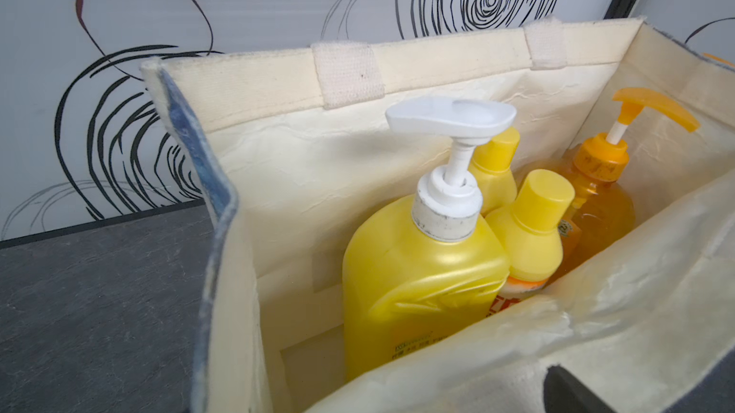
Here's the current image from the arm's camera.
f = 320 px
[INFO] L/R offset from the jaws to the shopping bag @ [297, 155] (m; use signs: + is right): -0.05
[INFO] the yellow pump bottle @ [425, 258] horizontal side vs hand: right
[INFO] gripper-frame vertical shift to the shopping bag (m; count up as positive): +0.03
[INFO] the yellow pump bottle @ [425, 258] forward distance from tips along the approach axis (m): 0.07
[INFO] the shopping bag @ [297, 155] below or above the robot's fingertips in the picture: above
